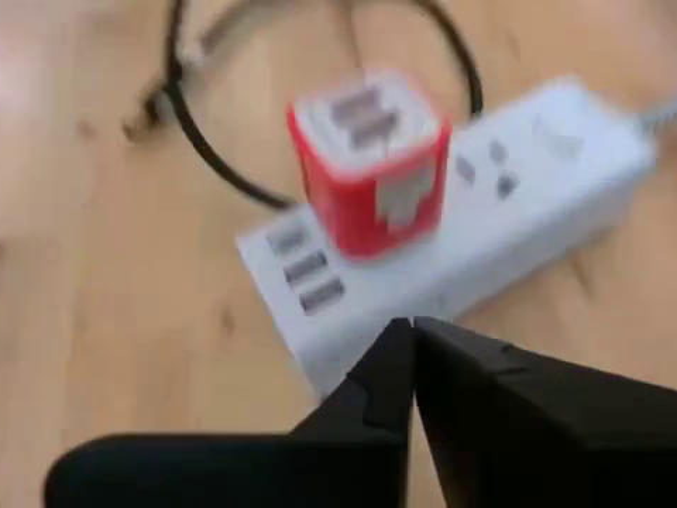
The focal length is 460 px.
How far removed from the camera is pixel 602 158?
0.141 metres

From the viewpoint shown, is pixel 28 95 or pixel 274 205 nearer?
pixel 274 205

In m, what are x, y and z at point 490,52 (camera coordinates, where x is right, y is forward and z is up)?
(0.078, 0.229, 0.103)

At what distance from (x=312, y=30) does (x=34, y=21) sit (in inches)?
6.74

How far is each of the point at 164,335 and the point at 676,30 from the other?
28.3 centimetres

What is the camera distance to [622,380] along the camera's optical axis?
0.191ft

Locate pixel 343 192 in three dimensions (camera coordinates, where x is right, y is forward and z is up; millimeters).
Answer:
(1, 106, 14)

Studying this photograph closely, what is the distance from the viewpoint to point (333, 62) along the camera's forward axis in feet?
0.778

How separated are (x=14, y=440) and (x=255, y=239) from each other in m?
0.107

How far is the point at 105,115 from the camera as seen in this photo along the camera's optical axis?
23.4 cm

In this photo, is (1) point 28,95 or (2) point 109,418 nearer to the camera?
(2) point 109,418

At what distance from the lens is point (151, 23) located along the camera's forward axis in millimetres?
271

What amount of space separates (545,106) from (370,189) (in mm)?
86

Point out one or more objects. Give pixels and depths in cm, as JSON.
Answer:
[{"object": "red adapter", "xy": [370, 158], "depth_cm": 10.6}, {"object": "white power strip", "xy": [476, 233], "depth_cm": 13.2}]

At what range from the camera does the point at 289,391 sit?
15.3 centimetres

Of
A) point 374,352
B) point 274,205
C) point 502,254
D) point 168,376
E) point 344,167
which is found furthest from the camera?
point 274,205

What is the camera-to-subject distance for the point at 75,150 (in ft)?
0.732

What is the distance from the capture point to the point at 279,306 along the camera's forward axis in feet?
0.414
